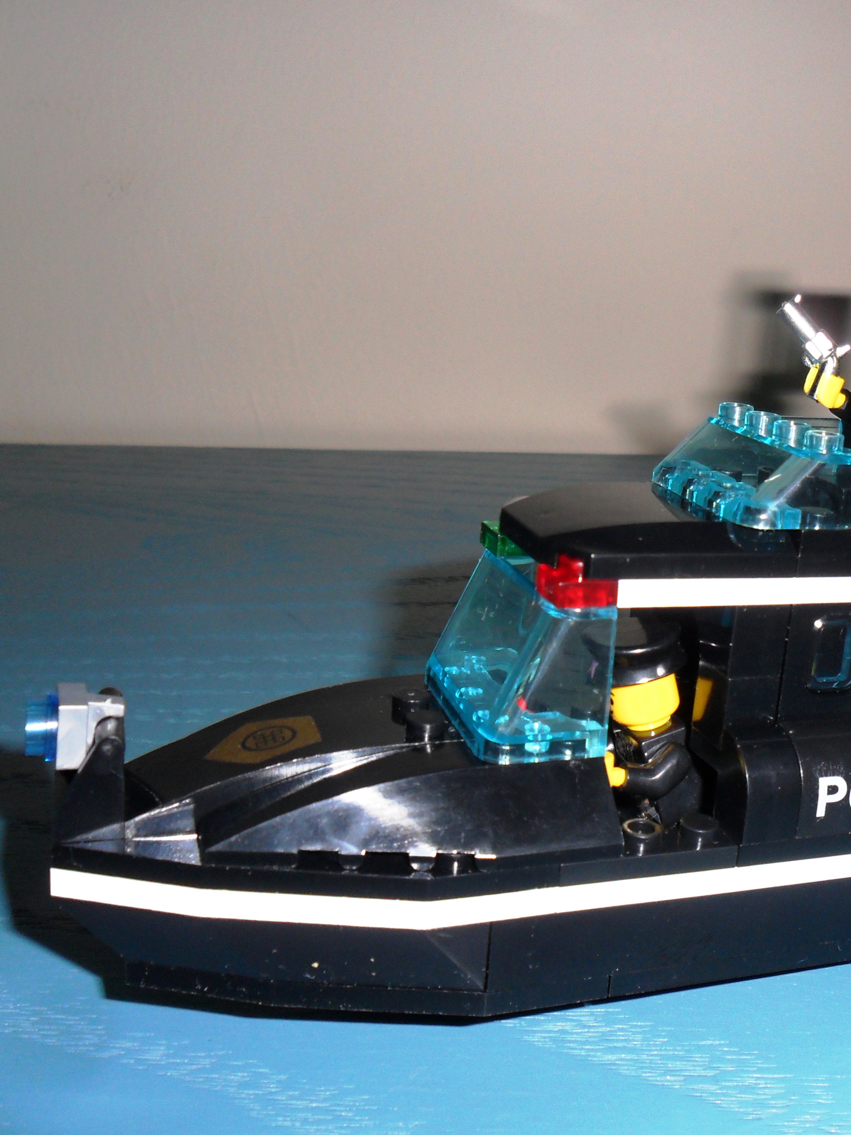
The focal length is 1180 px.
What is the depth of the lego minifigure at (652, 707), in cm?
16.7
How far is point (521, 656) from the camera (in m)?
0.15
